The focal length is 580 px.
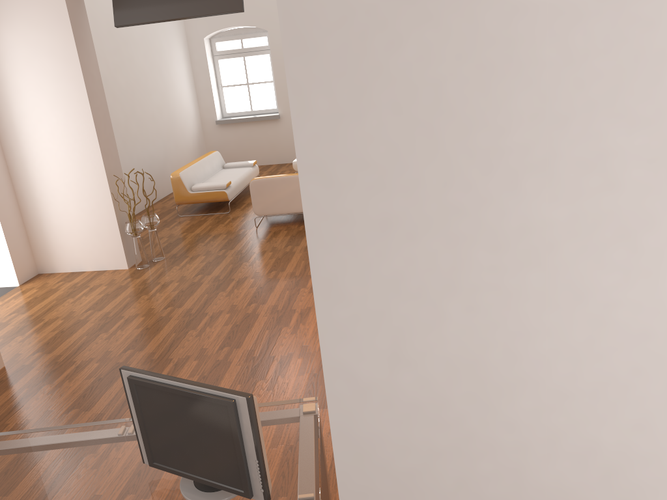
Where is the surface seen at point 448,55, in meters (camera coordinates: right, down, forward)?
(0.16, -0.28, 0.82)

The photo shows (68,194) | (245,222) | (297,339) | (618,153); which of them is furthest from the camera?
(245,222)

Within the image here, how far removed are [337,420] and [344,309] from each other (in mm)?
225

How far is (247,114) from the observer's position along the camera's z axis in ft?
39.7

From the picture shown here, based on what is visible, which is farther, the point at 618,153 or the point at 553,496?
the point at 553,496

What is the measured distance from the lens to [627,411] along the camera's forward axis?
38.1 inches

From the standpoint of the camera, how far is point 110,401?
154 inches

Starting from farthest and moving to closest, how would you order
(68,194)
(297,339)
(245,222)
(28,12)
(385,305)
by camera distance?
(245,222), (68,194), (28,12), (297,339), (385,305)

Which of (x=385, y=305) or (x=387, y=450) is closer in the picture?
(x=385, y=305)

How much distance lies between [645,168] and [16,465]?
7.44ft

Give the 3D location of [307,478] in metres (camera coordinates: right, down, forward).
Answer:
(-0.09, 0.75, 1.90)

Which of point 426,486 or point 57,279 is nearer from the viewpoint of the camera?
point 426,486

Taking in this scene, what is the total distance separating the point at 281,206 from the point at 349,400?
6.47 meters

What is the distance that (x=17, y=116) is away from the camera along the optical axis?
20.0 ft

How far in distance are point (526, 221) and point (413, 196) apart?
177mm

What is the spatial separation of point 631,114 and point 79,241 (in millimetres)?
6556

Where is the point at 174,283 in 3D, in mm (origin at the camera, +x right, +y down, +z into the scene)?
(-1627, 344, 5927)

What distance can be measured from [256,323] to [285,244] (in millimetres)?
2072

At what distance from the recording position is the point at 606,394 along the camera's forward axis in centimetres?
96

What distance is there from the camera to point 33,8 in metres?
5.69

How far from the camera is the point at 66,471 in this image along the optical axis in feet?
6.79

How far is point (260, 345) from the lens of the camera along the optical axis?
4440 mm

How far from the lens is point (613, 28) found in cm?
78
